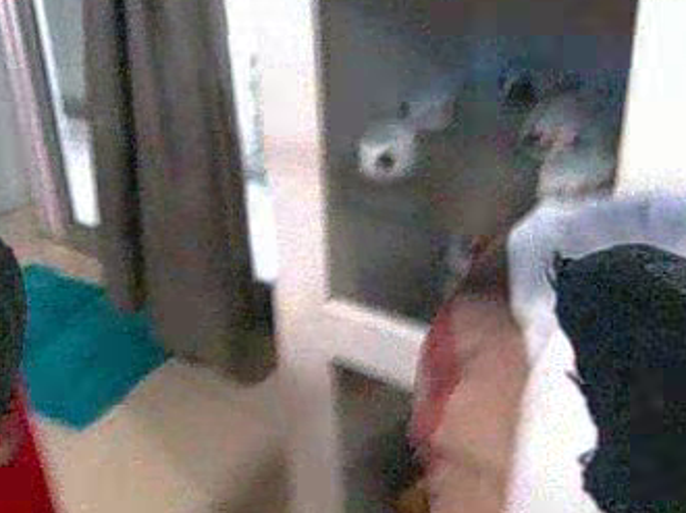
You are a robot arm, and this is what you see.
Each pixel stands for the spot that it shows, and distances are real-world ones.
[request] The spot at (138,88) is how far from the spot at (396,364)?
[reply] approx. 58.4cm
[request] If you measured from the camera, would the spot at (396,364) or the spot at (138,88) be closer?
[reply] the spot at (396,364)
[request] How far does the spot at (371,352) lie from the point of view of this shot?
[reply] approx. 76.2cm
[request] Which one is more in the foreground, the spot at (597,258) or the spot at (146,121)?
[reply] the spot at (597,258)
[request] which of the spot at (292,464) and the spot at (225,36) does the camera see from farther away
[reply] the spot at (225,36)
[request] Any idea how far the spot at (371,352) is from the spot at (225,36)?
[reply] approx. 54.2cm
